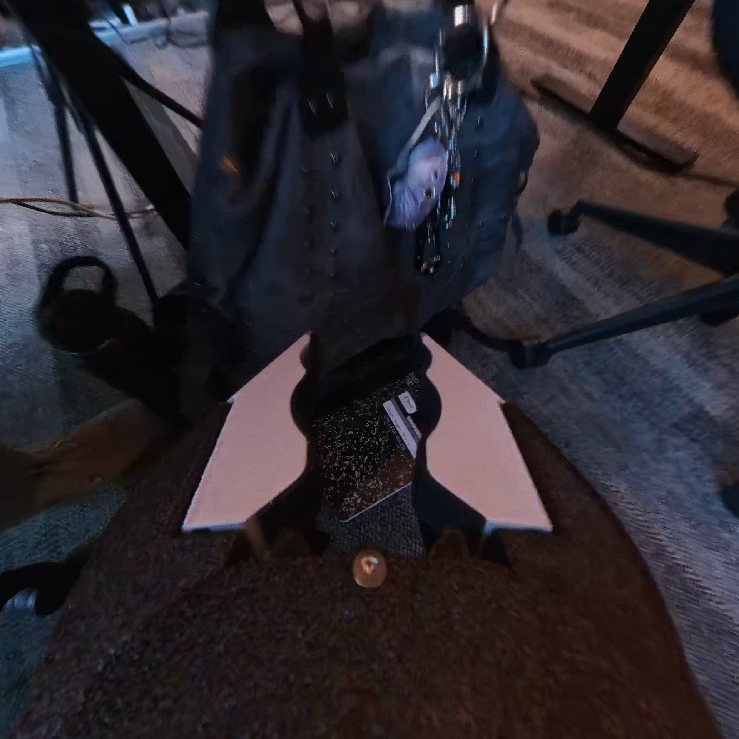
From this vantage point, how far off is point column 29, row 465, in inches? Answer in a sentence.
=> Looking through the camera, point column 29, row 465 is about 16.5 in away.
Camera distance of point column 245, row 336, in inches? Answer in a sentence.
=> Point column 245, row 336 sits 10.6 in from the camera.
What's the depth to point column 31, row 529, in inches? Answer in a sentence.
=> The camera sees point column 31, row 529 at a depth of 19.5 in.
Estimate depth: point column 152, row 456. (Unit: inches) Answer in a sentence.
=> The depth of point column 152, row 456 is 21.4 in.
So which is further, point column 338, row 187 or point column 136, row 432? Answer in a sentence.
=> Measured from the camera, the farther of point column 338, row 187 and point column 136, row 432 is point column 136, row 432.
